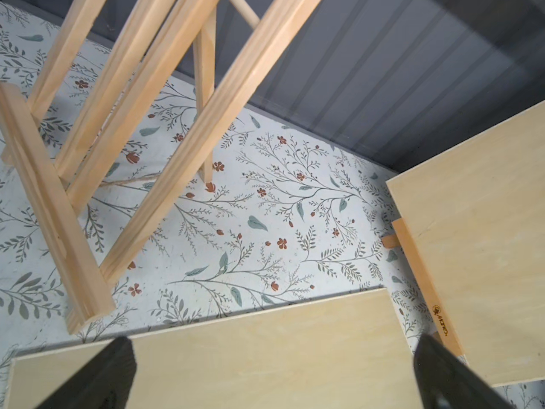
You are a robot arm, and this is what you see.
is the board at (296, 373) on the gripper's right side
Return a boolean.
True

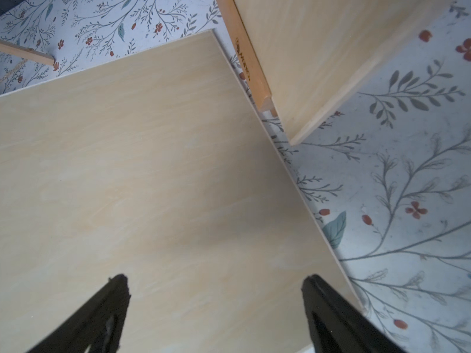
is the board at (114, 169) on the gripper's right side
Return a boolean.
False

